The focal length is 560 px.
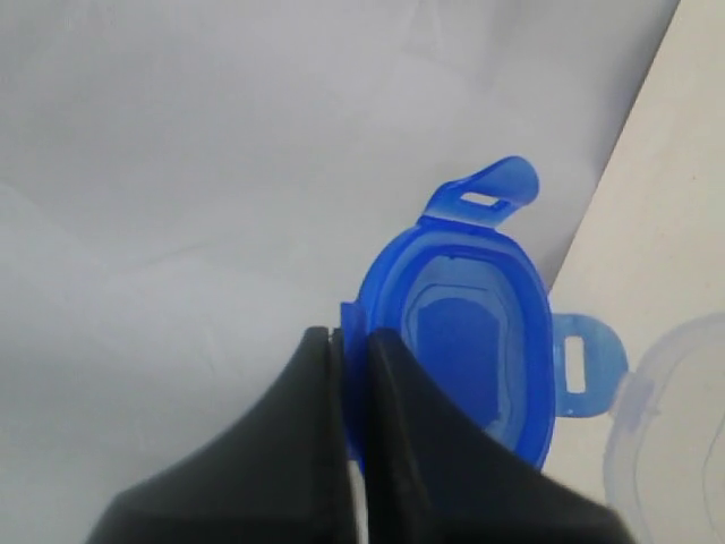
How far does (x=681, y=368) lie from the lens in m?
0.330

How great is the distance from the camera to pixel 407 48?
14.10 inches

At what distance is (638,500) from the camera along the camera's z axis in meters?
0.334

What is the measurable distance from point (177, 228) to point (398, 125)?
0.513 feet

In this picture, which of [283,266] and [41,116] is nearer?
[41,116]

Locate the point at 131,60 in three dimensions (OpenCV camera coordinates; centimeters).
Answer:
(-12.8, -10.4, 31.4)

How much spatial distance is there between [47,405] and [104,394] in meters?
0.033

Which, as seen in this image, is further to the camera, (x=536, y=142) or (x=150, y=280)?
(x=536, y=142)

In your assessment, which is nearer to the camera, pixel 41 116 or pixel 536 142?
pixel 41 116

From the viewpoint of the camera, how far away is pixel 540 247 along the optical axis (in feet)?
1.427

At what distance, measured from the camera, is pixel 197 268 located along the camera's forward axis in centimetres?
35.5

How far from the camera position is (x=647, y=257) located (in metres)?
0.369

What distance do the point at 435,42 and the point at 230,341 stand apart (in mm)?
239

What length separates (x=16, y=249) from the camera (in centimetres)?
32.3

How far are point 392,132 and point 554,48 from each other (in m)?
0.130

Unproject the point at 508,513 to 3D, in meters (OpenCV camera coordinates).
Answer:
(0.015, 0.027, 0.056)

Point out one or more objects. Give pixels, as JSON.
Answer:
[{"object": "blue lid", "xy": [476, 330]}]

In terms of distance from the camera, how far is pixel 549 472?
39.9 centimetres
